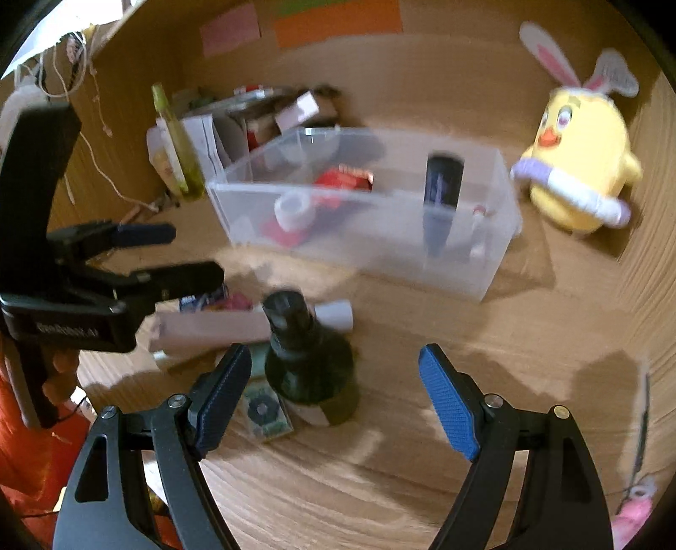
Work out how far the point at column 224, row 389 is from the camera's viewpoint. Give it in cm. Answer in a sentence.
Looking through the camera, the point at column 224, row 389 is about 8.1 centimetres away.

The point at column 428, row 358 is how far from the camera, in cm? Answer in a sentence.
The camera sees the point at column 428, row 358 at a depth of 10.1 centimetres.

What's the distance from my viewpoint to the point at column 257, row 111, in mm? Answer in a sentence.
The camera sees the point at column 257, row 111 at a depth of 312 millimetres.

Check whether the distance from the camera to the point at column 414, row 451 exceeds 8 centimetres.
yep

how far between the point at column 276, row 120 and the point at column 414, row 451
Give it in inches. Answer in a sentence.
The Euclidean distance from the point at column 276, row 120 to the point at column 414, row 451 measures 16.8 inches.

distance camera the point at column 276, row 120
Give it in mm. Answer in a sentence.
From the viewpoint of this photo, the point at column 276, row 120 is 338 millimetres away.

